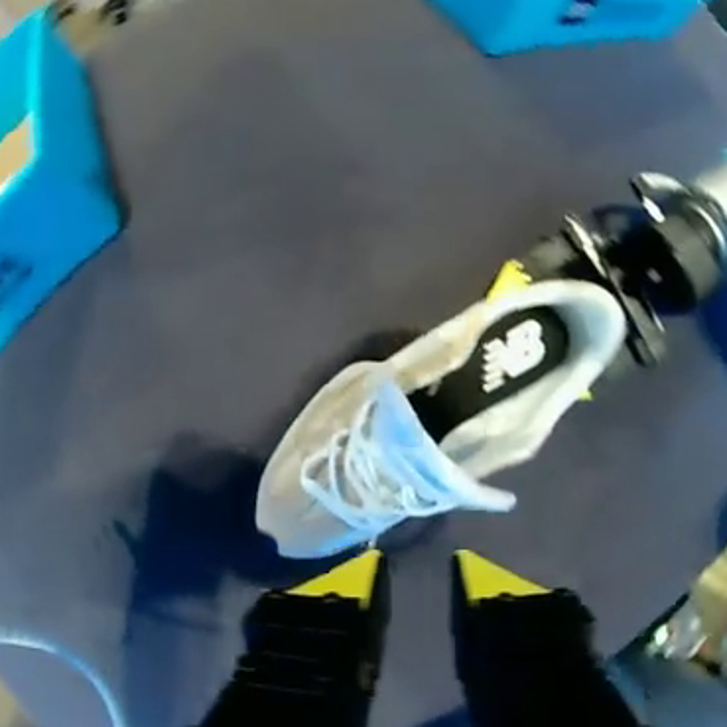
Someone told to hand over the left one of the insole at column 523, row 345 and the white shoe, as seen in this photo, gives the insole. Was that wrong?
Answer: yes
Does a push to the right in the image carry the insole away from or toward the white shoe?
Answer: away from
